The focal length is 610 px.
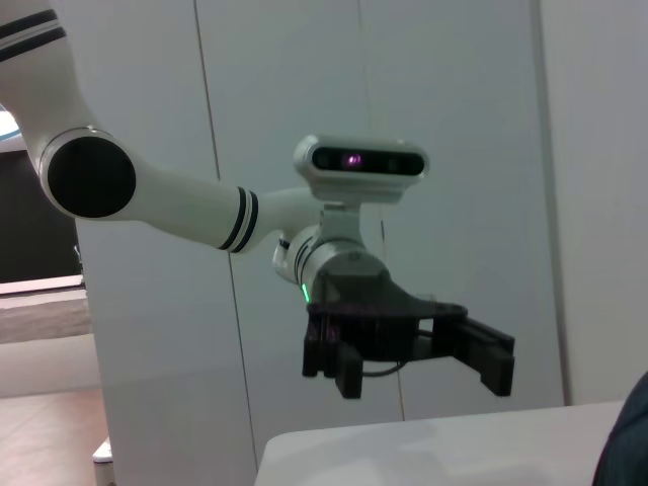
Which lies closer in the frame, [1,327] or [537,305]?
[537,305]

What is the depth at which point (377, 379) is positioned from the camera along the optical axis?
151.1 cm

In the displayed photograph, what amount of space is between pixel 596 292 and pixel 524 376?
309 mm

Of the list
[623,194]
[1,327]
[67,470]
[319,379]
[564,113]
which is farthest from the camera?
[1,327]

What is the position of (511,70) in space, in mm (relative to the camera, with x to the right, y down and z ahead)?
(406, -393, 1386)

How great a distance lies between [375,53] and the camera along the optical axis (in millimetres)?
1430

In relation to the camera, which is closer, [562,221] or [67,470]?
[562,221]

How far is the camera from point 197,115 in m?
1.502

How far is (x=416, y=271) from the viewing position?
1.467 meters

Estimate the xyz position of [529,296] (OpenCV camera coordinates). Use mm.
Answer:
(459, 118, 1429)

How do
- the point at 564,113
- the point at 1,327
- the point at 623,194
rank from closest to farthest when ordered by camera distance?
the point at 623,194
the point at 564,113
the point at 1,327

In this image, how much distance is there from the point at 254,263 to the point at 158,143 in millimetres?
379

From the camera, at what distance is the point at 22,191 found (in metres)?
4.446

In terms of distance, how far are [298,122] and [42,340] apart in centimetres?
322.3

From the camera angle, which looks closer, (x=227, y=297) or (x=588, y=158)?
(x=588, y=158)

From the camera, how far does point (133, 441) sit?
160.7 centimetres

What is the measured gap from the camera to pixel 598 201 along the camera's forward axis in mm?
1184

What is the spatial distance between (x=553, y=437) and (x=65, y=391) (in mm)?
3353

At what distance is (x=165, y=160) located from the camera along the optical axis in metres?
1.521

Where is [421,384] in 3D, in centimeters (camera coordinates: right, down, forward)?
(22.1, 33.8, 149.4)

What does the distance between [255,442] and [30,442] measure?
1644 millimetres

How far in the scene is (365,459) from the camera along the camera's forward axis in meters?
0.626

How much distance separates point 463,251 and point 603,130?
0.428m
